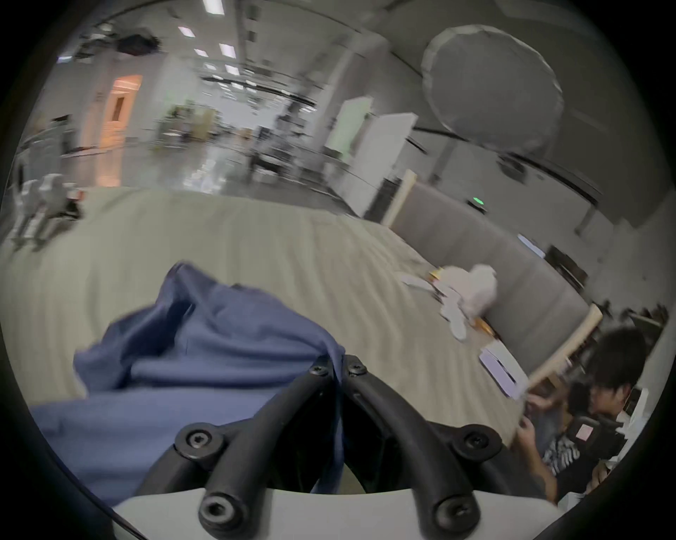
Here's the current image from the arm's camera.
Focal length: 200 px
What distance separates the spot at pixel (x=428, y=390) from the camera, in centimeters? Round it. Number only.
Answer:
32
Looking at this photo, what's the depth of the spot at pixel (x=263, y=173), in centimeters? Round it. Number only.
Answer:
280
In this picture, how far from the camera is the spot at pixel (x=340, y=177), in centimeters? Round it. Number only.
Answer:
371
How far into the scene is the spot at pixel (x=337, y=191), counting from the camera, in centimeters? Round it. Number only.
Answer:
377
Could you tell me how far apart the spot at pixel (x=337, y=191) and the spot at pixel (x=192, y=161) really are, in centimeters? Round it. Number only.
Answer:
307
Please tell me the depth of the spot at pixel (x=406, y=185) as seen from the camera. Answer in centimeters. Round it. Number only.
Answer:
106
